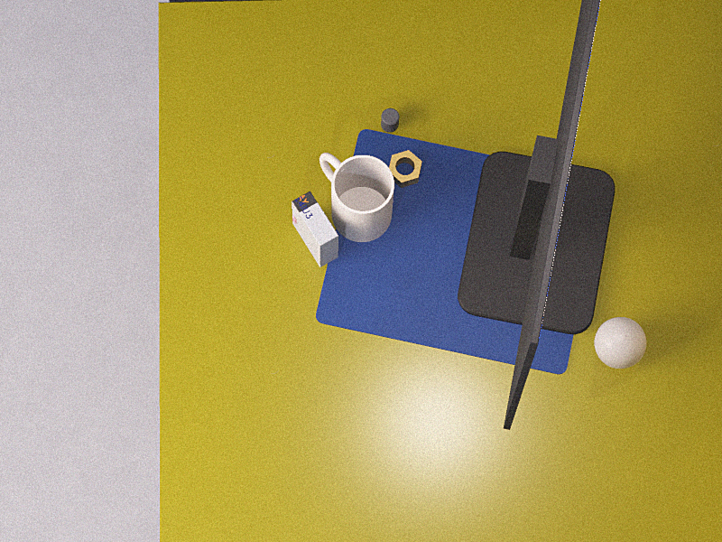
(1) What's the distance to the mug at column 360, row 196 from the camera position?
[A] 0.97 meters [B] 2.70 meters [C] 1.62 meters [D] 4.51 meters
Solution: [B] 2.70 meters
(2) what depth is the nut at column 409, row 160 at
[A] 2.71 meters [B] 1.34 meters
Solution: [A] 2.71 meters
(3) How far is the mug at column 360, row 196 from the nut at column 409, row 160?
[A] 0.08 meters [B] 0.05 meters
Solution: [A] 0.08 meters
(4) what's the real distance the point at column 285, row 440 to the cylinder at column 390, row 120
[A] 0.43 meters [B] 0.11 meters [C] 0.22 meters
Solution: [A] 0.43 meters
